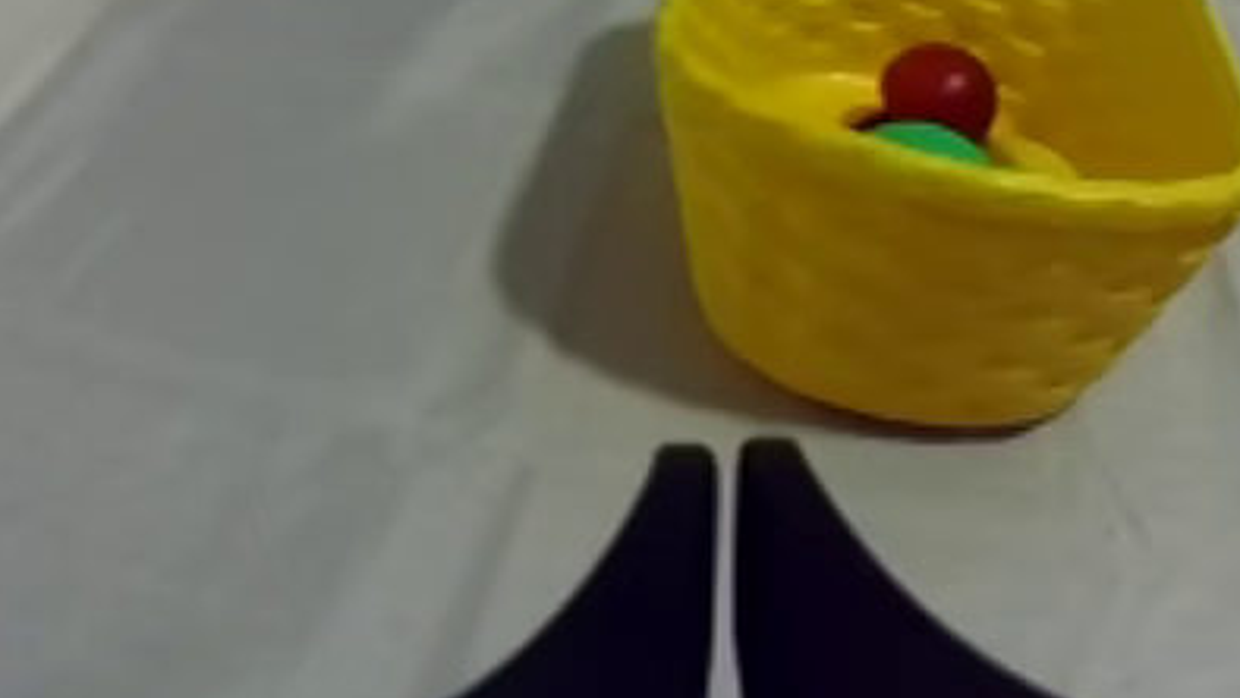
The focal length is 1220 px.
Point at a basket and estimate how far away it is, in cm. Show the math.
Pixel: (901, 281)
Edge pixels: (660, 48), (1227, 237)
Apparent size = sqrt((1227 - 660)**2 + (237 - 48)**2) = 598 px
Physical size ~ 15.8 cm
Distance from the camera = focal length * physical size / apparent size = 1220 * 15.8 / 598 = 32.2 cm
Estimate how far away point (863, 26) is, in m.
0.507
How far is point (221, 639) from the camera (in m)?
0.282
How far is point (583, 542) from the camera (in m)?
0.321
